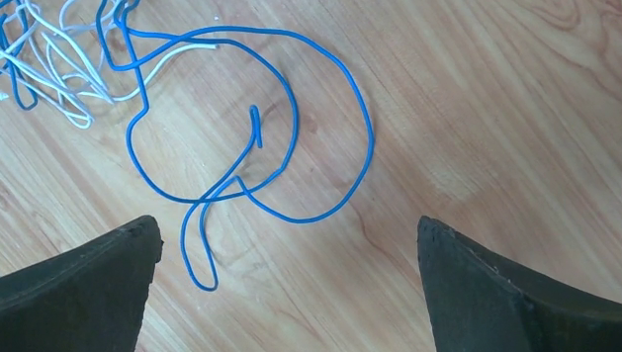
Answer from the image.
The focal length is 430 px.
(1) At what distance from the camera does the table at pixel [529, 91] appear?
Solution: Approximately 16.3 cm
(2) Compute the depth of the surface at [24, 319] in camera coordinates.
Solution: Approximately 7.7 cm
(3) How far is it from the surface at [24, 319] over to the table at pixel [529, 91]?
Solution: Approximately 17.2 cm
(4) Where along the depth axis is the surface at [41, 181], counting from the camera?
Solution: Approximately 25.6 cm
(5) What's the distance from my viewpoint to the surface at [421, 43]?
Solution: Approximately 16.9 cm
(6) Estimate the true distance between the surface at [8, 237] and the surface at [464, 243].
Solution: Approximately 30.1 cm
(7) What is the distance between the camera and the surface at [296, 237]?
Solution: Approximately 21.4 cm
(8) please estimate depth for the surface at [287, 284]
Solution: Approximately 22.5 cm
